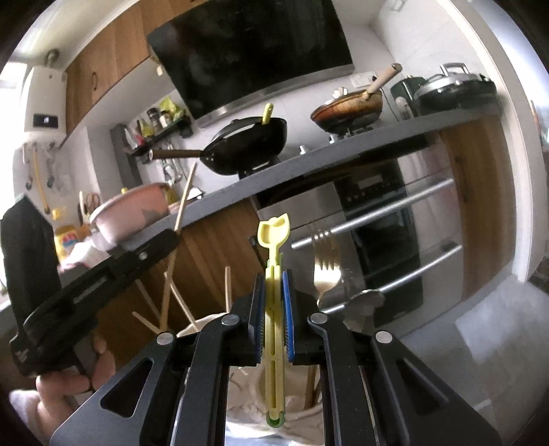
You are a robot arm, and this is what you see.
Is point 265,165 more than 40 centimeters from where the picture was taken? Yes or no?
Yes

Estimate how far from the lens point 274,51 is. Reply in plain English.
Point 274,51 sits about 75.6 centimeters away.

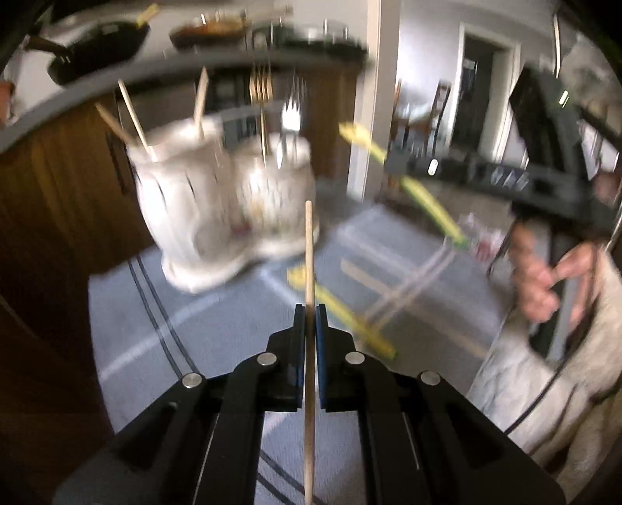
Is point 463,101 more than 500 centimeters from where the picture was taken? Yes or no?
No

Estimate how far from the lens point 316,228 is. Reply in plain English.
Point 316,228 sits about 27.9 centimeters away.

